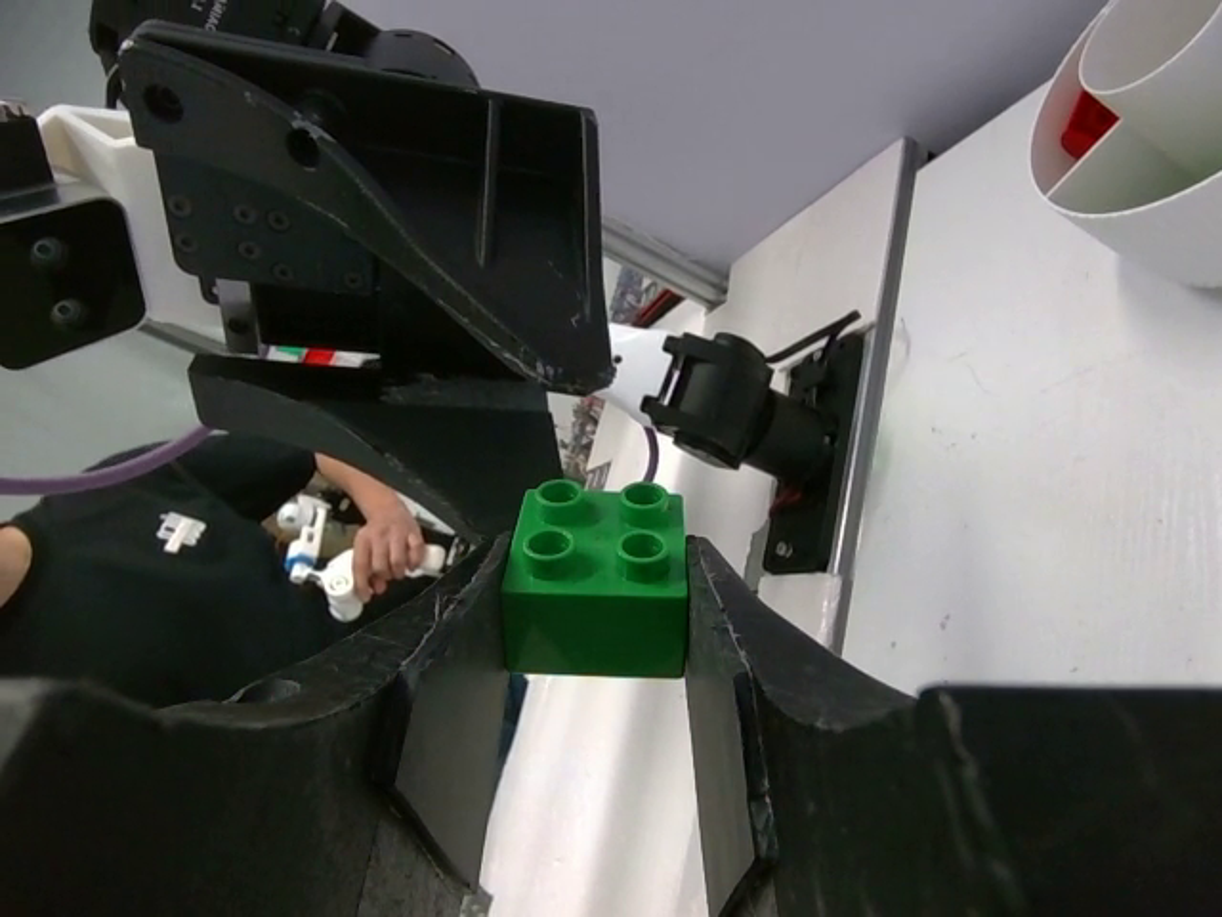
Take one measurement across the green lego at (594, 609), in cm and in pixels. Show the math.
Physical size ≈ 3.4 cm
Endpoints: (592, 675), (599, 493)
Apparent size = sqrt((599 - 592)^2 + (675 - 493)^2) = 182 px
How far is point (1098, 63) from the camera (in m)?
0.322
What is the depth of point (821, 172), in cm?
73.1
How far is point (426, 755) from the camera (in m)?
0.078
